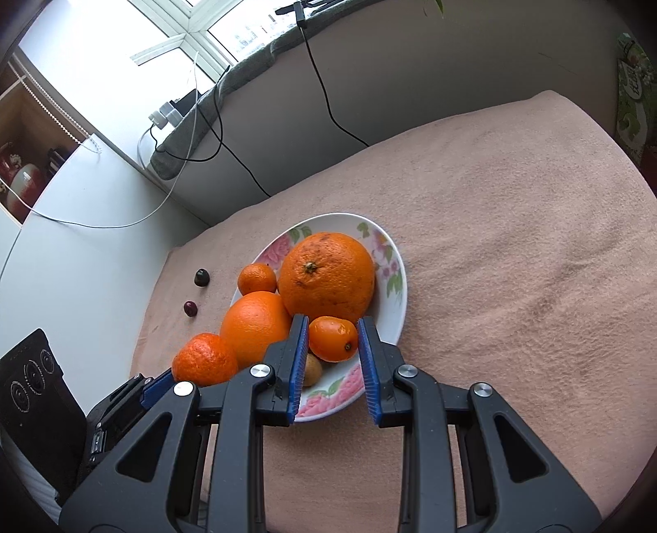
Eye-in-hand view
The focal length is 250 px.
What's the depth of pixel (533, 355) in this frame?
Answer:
0.108 meters
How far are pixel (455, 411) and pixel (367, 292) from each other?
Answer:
0.108 meters
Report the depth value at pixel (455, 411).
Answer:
0.061 meters
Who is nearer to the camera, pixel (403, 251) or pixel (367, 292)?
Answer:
pixel (367, 292)
